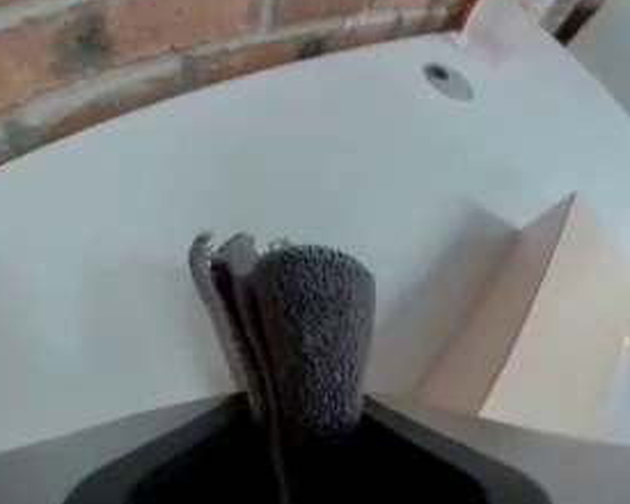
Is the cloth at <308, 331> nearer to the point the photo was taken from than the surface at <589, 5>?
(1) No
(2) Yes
(2) Yes

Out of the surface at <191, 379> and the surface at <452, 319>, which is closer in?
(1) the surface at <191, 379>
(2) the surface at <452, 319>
(1) the surface at <191, 379>

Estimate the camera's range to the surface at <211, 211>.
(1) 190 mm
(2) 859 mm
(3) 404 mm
(1) 190 mm

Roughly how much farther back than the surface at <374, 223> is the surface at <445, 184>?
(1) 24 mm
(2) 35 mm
(2) 35 mm

